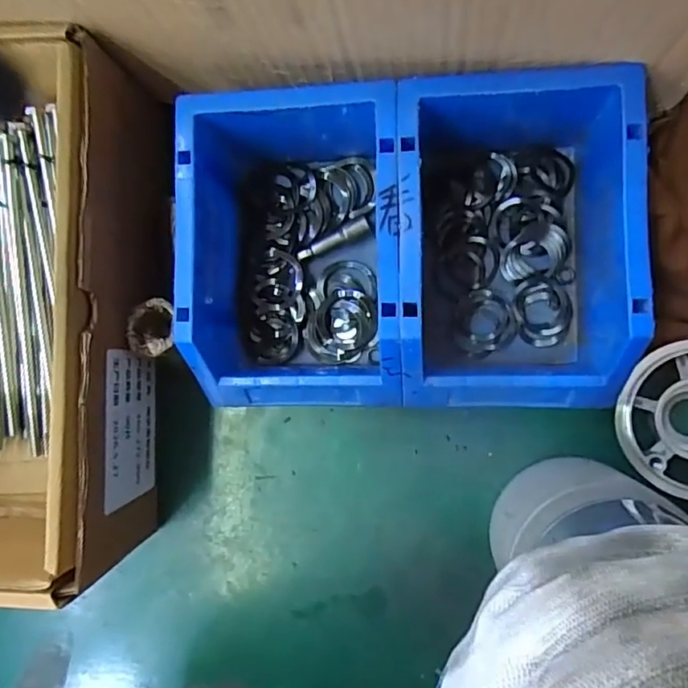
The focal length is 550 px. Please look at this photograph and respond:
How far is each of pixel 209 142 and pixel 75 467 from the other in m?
0.17

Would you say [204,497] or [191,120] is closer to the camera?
[191,120]

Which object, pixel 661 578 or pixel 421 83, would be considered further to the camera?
pixel 421 83

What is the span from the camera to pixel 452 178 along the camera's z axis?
313 millimetres

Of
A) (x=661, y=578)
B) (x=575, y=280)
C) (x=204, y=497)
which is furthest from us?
(x=204, y=497)

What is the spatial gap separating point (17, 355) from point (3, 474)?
0.08 m

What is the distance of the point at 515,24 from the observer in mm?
235

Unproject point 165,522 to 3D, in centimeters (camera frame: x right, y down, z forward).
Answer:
(-11.0, 11.0, 33.6)

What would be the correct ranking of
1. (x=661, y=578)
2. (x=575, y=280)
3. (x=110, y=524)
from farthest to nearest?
1. (x=575, y=280)
2. (x=110, y=524)
3. (x=661, y=578)

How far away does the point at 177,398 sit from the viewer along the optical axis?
0.34m

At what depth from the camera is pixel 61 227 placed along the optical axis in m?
0.24

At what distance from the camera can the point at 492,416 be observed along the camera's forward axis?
0.31m

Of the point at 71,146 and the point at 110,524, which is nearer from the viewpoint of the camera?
the point at 71,146

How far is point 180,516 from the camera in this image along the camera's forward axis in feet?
1.10

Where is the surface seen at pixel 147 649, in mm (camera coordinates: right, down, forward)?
(-121, 187, 337)

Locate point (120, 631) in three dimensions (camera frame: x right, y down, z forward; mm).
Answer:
(-137, 177, 338)

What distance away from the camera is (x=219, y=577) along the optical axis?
0.33 metres

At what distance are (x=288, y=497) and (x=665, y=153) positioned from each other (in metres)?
0.28

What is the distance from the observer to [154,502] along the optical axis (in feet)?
1.07

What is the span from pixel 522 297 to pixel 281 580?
217 mm

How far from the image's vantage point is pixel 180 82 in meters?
0.30

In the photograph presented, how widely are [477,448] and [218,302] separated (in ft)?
0.54

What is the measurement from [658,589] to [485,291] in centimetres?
21.7
